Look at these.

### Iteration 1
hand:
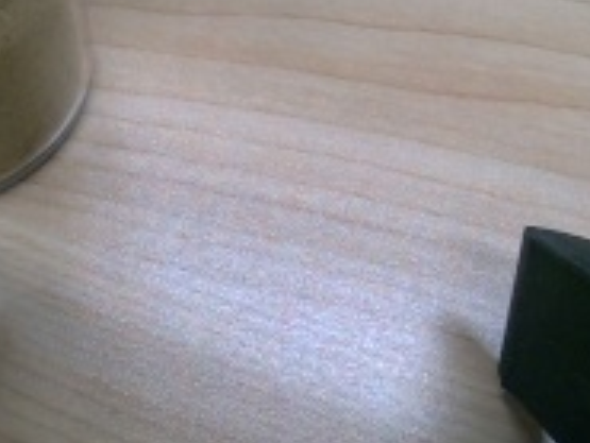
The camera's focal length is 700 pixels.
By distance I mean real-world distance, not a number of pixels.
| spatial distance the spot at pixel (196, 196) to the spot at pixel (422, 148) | 57 millimetres |
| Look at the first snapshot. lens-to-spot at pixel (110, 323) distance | 139 millimetres |

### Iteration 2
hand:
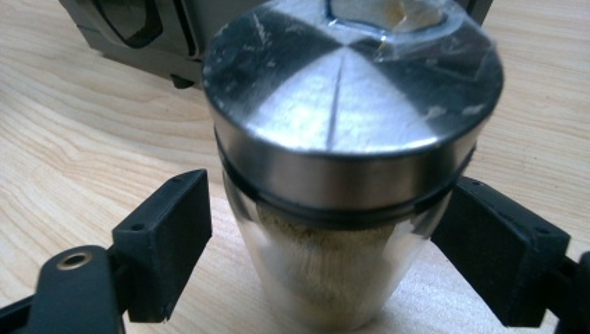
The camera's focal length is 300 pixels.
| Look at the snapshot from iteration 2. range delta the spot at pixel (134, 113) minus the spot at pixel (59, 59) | -41 millimetres |
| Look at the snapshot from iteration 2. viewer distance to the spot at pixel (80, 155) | 138 millimetres |
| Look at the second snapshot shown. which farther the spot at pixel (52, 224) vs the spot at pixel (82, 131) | the spot at pixel (82, 131) |
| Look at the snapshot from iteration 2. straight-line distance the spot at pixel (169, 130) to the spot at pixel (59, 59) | 119 millimetres |
